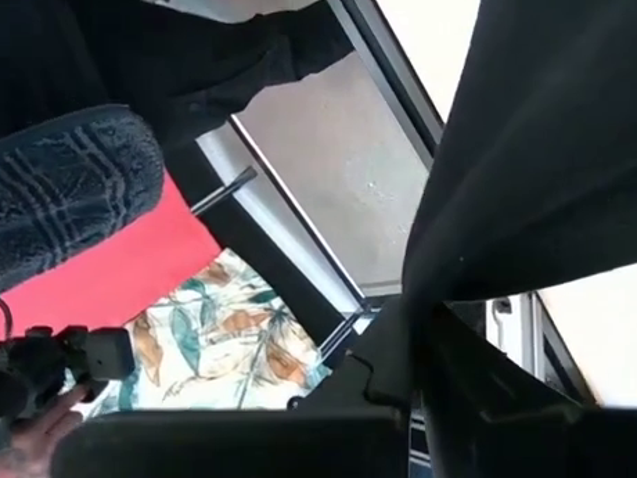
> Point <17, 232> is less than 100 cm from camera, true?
Yes
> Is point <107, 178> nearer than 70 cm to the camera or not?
Yes
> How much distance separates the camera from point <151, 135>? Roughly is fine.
Around 54 cm.
